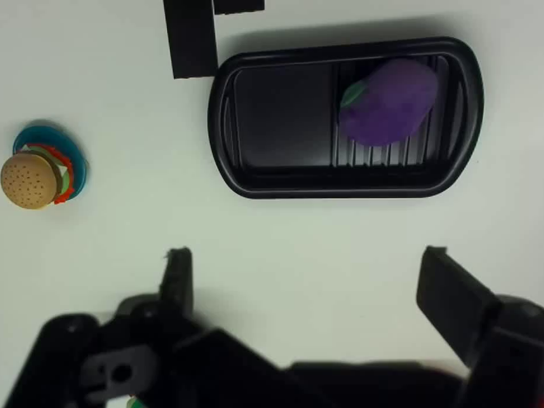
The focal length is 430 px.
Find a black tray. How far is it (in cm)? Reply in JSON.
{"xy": [282, 156], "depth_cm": 48.4}
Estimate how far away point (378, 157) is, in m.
0.462
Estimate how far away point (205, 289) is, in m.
0.591
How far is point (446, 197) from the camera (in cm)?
47.3
